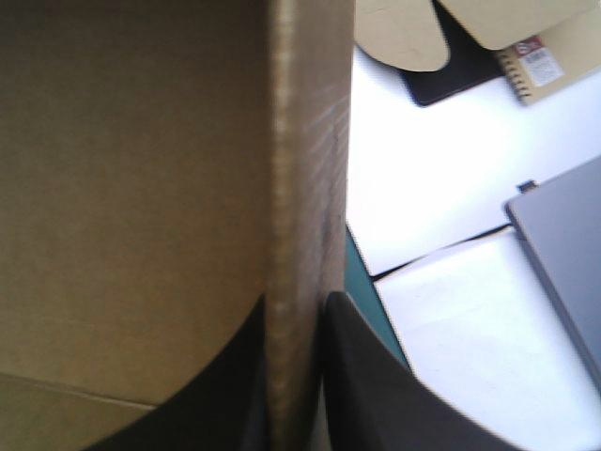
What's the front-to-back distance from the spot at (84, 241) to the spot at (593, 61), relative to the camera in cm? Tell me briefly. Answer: It's 26.9 cm deeper.
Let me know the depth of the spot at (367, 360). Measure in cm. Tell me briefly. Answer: I'd estimate 8.6 cm.
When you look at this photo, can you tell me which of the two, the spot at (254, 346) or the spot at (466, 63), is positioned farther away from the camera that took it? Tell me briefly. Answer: I think the spot at (466, 63).
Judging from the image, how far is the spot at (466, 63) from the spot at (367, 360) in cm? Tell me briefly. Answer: 44.8 cm
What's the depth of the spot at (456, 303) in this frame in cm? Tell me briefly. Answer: Around 40.2 cm.
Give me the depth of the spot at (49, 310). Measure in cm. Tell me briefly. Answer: The camera is 21.4 cm from the spot at (49, 310).
